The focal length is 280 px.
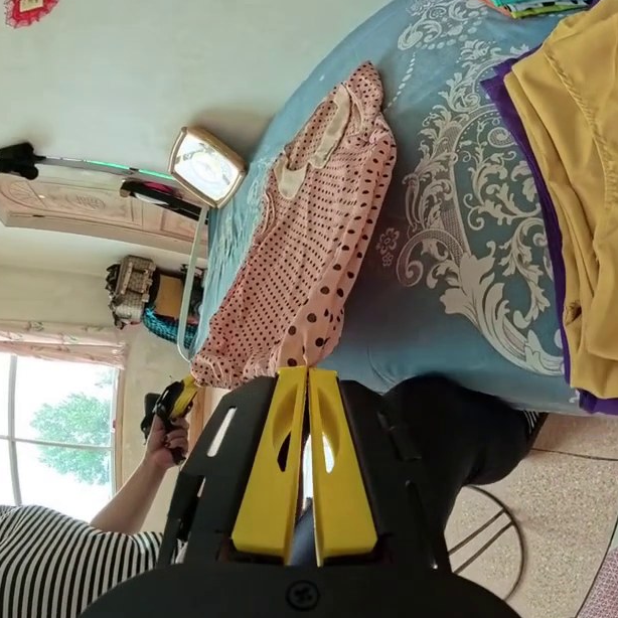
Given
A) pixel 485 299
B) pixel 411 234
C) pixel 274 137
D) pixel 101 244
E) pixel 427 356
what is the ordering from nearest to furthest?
pixel 485 299, pixel 427 356, pixel 411 234, pixel 274 137, pixel 101 244

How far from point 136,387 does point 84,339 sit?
2.655 ft

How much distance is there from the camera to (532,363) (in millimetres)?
184

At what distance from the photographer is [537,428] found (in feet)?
1.515

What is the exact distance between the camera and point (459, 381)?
25.7 cm

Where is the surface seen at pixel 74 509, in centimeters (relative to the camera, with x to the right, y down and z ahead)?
(-296.2, 225.1, 214.0)

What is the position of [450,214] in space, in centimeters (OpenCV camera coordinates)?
(14.9, -10.7, 28.3)

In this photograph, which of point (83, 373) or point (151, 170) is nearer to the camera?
point (151, 170)

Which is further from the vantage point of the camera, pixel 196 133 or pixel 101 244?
pixel 101 244

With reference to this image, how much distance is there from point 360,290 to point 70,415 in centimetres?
372.0

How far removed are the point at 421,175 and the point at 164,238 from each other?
7.823 feet

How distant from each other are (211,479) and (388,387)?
11.78 inches

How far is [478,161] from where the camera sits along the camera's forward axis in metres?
0.265

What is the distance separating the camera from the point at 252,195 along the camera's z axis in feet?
3.300

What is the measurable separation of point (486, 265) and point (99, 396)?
3.682 metres

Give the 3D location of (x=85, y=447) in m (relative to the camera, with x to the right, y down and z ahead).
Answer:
(-2.710, 1.470, 2.453)

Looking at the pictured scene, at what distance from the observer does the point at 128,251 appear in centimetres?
228.0

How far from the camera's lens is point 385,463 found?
69 millimetres

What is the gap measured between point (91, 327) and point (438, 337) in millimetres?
3424

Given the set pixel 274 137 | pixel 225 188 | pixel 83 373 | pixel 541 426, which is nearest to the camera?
pixel 541 426

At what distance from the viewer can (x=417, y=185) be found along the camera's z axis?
1.111 ft

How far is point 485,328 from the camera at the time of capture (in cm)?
21.7
